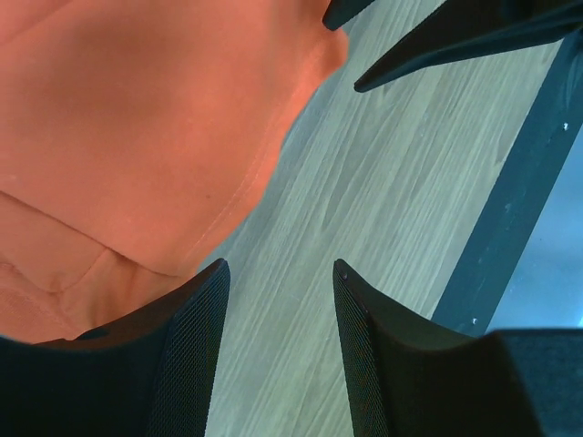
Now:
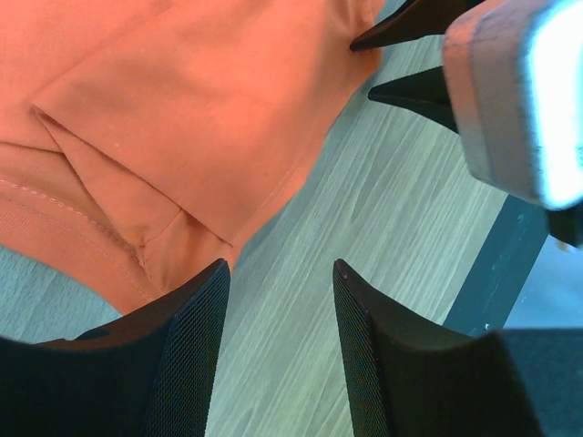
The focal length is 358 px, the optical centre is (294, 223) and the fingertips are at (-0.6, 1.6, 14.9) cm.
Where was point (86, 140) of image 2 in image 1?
out of view
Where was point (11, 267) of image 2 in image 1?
out of view
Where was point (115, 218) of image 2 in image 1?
[21, 266]
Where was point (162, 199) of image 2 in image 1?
[79, 239]
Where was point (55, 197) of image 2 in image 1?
out of view
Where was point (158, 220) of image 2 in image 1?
[76, 264]
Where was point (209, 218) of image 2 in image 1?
[141, 252]
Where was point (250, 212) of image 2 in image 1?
[194, 239]
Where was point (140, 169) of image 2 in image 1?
[47, 205]
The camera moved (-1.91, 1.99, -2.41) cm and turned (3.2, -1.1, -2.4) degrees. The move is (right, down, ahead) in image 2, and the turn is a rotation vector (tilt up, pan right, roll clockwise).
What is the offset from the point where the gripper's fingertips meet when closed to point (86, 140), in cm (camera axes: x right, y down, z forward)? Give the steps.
In image 1: out of view, so can't triangulate
Depth ≈ 14.2 cm
Right of the camera = (x - centre x) * depth / focal length = (86 - 294) * 14.2 / 358 = -8.3 cm
Down from the camera = (y - centre y) * depth / focal length = (140 - 223) * 14.2 / 358 = -3.3 cm
Offset = (right, down, depth) - fingertips = (-8.3, -3.3, 14.2) - (-0.6, 1.6, 14.9) = (-7.7, -4.9, -0.7) cm
Would closing now pinch that exact spot? no
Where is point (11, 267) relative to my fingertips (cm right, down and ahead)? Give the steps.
In image 1: out of view, so can't triangulate
Depth ≈ 15.1 cm
Right of the camera ≈ -12.1 cm
Down from the camera ≈ 1.9 cm
Offset = (right, down, depth) - fingertips = (-12.1, 1.9, 15.1) - (-0.6, 1.6, 14.9) = (-11.5, 0.3, 0.2) cm
Would closing now pinch that exact spot? no
